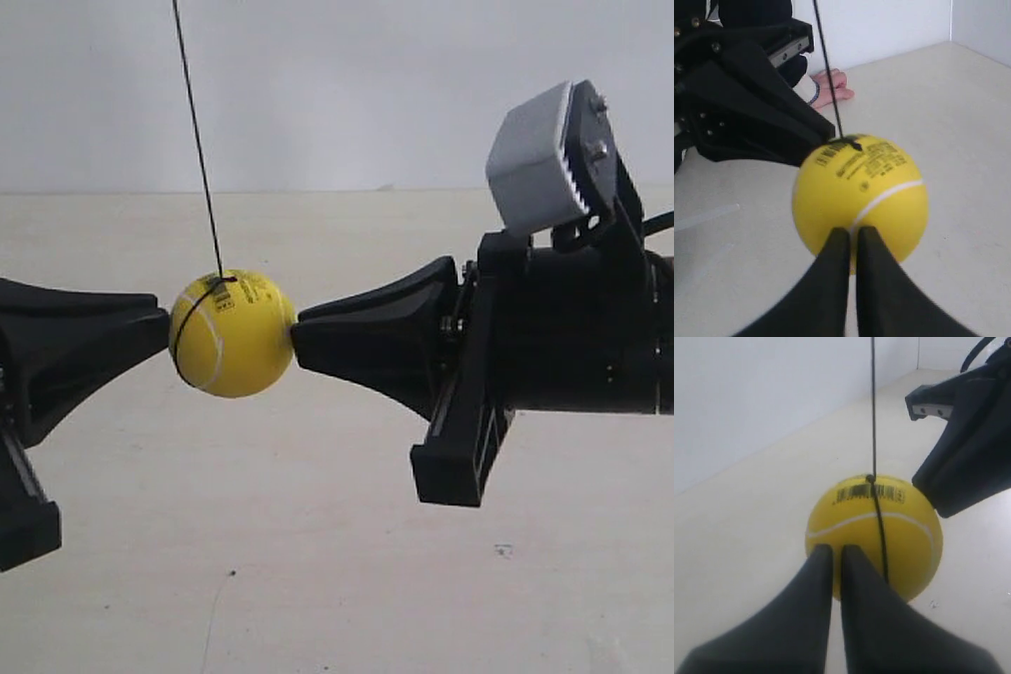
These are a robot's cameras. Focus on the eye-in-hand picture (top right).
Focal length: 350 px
wrist-cam vertical offset from the gripper axis to the ball seen at (860, 197): 0.7 in up
the ball seen at (860, 197) z distance from camera: 4.6 in
